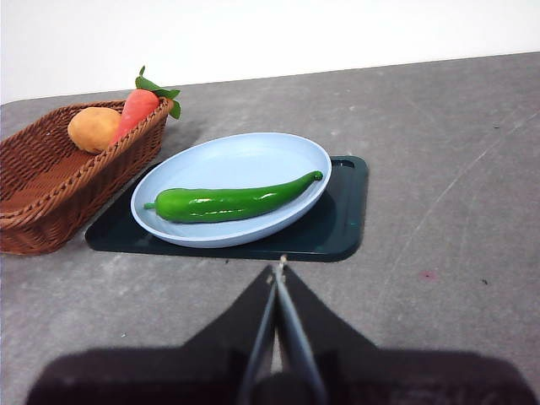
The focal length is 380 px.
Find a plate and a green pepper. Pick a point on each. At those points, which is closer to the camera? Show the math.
Plate: pixel (256, 159), depth ≈ 43.6 cm
Green pepper: pixel (190, 206), depth ≈ 34.2 cm
Depths: 34.2 < 43.6
Closer to the camera: green pepper
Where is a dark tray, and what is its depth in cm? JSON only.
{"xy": [326, 235], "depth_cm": 31.8}
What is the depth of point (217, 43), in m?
0.720
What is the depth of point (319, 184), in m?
0.360
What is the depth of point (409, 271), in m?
0.281
